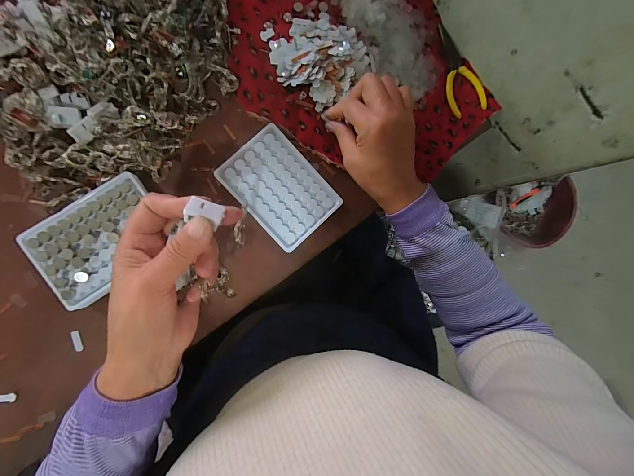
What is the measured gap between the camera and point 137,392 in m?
0.207

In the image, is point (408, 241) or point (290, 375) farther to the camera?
point (408, 241)

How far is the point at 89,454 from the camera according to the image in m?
0.203

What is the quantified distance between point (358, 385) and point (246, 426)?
0.336 ft

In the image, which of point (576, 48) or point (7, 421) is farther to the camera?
point (7, 421)

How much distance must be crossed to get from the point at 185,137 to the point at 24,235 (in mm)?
192

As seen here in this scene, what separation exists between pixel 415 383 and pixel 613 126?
13.14 inches

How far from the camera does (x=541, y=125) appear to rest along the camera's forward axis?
33.3 cm

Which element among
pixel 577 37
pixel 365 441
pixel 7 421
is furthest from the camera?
pixel 7 421

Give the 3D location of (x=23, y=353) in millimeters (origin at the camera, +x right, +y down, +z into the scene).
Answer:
(-326, 128, 295)

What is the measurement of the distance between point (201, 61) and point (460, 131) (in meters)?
0.329

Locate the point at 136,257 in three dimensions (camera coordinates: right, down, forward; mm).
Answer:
(-137, 14, 202)

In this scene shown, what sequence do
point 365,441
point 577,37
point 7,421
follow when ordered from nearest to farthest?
point 365,441, point 577,37, point 7,421

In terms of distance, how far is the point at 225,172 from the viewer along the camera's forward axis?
316mm

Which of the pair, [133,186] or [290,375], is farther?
[133,186]

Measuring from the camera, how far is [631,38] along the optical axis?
0.757 feet

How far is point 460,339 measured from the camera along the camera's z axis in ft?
1.138

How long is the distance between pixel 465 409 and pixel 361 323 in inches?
7.65

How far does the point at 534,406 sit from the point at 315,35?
0.419 m

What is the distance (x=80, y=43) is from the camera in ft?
0.893

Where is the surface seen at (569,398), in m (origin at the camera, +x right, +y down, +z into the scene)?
(0.201, 0.128, 0.212)

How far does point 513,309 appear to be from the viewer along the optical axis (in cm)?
30.6

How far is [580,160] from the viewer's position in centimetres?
32.5
